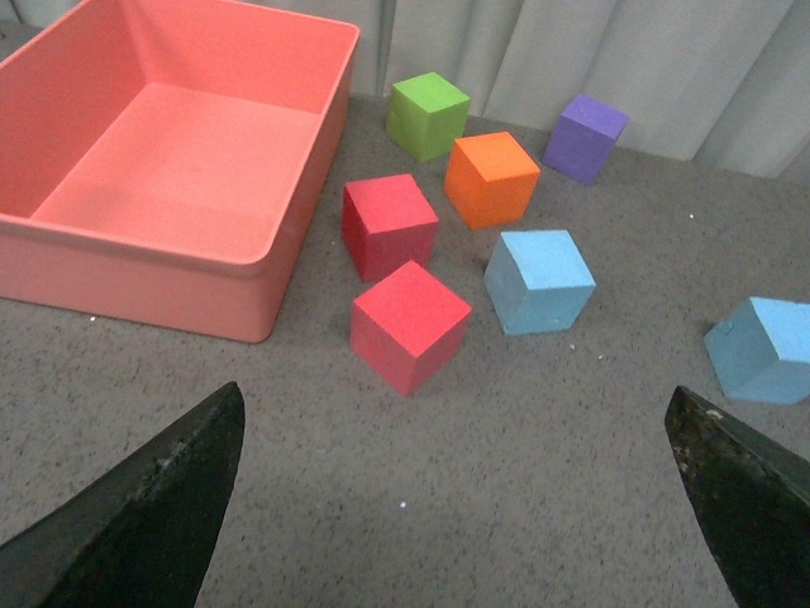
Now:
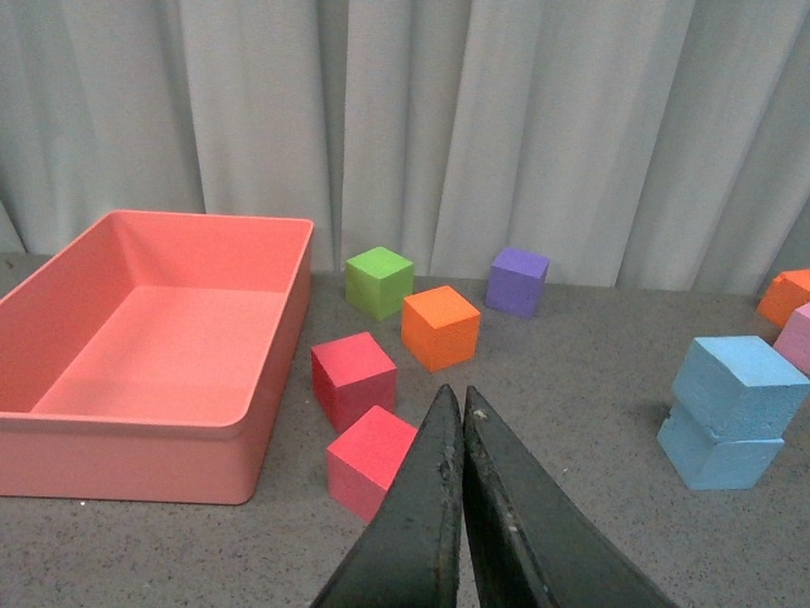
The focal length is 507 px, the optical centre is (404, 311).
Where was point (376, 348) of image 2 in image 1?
[418, 196]
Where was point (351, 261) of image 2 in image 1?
[398, 86]
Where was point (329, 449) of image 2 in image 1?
[356, 301]
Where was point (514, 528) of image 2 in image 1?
on the gripper
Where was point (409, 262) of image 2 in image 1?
[465, 97]
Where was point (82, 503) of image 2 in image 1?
[92, 319]
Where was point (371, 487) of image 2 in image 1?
[396, 348]
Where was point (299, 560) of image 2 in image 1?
[313, 408]
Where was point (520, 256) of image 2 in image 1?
[596, 108]
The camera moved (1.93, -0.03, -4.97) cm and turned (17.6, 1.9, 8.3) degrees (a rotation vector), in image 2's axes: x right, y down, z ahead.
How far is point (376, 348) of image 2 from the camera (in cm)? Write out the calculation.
Match in image 1: (418, 196)
Lens distortion: small
With the camera's turn undone = (418, 196) rotated by (-17.6, -1.9, -8.3) degrees = (396, 354)
Disparity in x = 396 − 376 = 20 px
Pixels from centre = 396 − 404 = -8 px
Depth = (focal length × move right − pixels from centre × move ahead) ÷ disparity = (507 × 1.93 − (-8) × (-4.97)) ÷ 20 = (978.51 − 39.76) ÷ 20 = 938.75 ÷ 20 = 46.9 cm
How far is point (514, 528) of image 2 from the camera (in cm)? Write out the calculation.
Match in image 1: it moves with the camera, so can't triangulate
Depth by eye ≈ 6.5 cm
